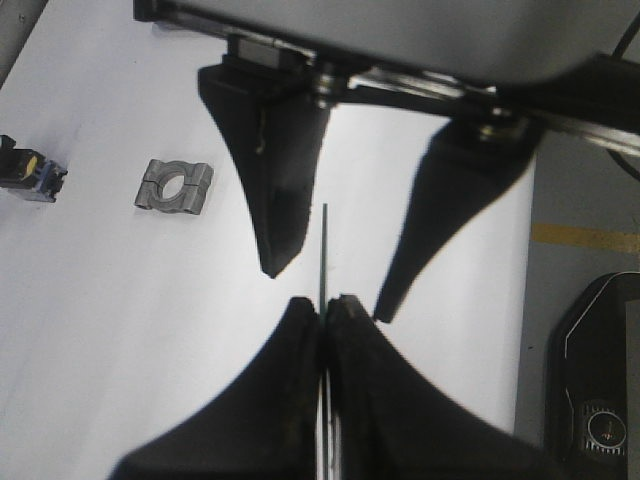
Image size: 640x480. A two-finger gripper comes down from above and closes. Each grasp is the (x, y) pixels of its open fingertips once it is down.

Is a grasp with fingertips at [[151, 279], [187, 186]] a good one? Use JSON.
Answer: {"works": false, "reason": "finger_hits_object"}

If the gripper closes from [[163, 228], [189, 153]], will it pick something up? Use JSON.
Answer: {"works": true}

